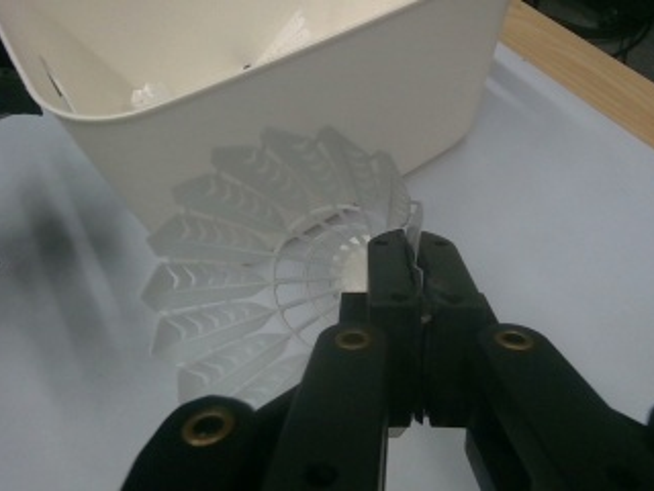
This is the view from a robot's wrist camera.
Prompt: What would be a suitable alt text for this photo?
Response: A black robotic gripper holds a white shuttlecock beside an off-white bin.

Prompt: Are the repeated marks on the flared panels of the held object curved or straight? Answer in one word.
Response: Curved

Prompt: Compute the depth of the point at 401,95 in camera coordinates. Use m. A rough figure will do.
Response: about 0.24 m

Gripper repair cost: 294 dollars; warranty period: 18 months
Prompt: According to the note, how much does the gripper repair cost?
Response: The gripper repair costs 294 dollars.

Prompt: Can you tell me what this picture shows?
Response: A dark gripper is grasping a pale shuttlecock in front of an open, light-coloured container on a white surface.

Prompt: Let me know the depth of the shuttlecock at 260,254. Use m. A rough figure will do.
Response: about 0.16 m

Prompt: How far is the point at 289,39 from me, looking through this camera in m? A rough figure will do.
Response: about 0.38 m

Prompt: Estimate the distance that separates the shuttlecock at 260,254 and the point at 5,434. Use m. A rough figure will do.
Response: about 0.21 m

